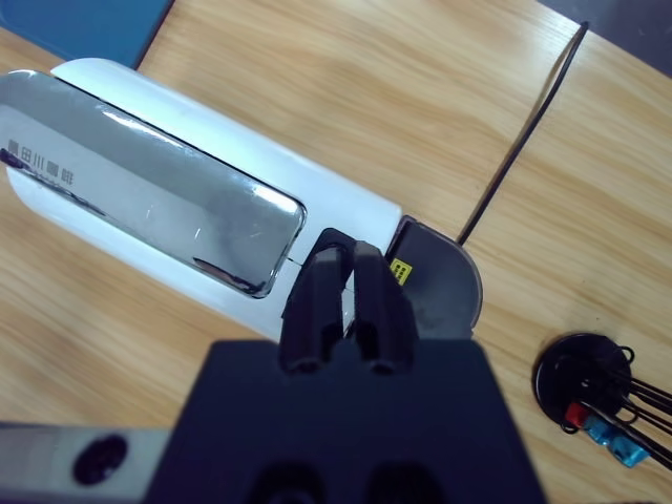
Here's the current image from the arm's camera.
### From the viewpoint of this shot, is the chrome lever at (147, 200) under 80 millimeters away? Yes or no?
No

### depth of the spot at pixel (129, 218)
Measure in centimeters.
14.5 centimeters

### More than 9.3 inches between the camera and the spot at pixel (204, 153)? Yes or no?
No

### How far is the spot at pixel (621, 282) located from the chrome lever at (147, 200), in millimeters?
457 millimeters

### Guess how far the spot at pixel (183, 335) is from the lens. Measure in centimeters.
37.1 centimeters

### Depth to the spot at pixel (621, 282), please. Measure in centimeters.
34.9 centimeters

